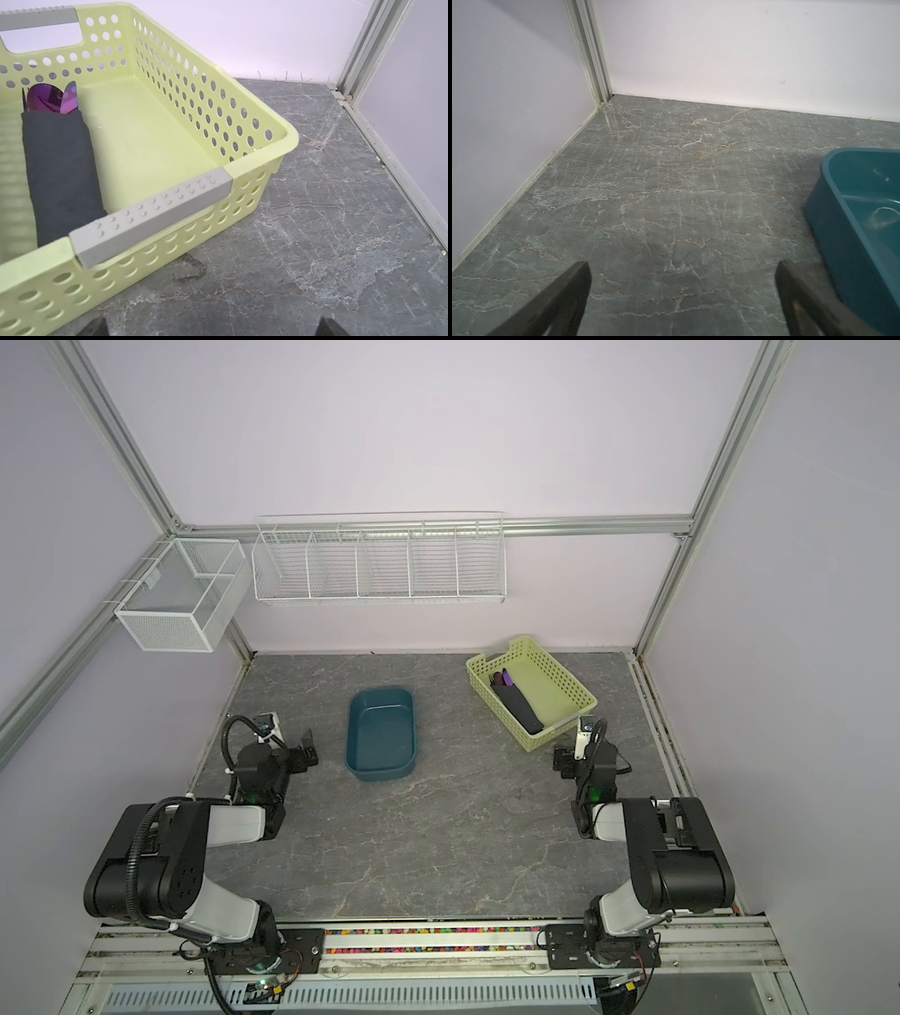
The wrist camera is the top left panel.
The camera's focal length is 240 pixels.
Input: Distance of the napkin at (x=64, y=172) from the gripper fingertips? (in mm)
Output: Looks like 173 millimetres.
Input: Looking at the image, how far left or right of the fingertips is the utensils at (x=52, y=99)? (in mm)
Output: My estimate is 172 millimetres left.
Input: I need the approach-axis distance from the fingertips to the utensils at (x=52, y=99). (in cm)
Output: Still 22.3 centimetres.
